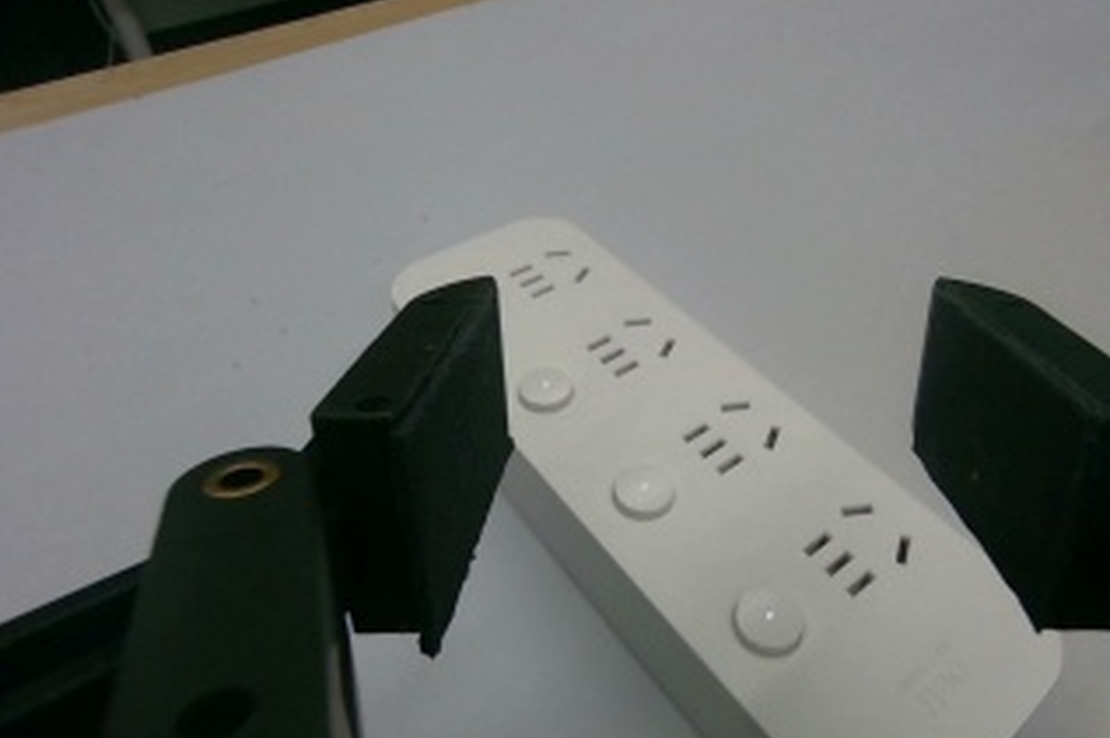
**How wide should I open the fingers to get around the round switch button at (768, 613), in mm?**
14 millimetres

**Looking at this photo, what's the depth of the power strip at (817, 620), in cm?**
16.1 centimetres

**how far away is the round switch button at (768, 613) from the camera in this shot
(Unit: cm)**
16.0 centimetres

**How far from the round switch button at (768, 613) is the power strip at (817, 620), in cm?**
1.1 centimetres

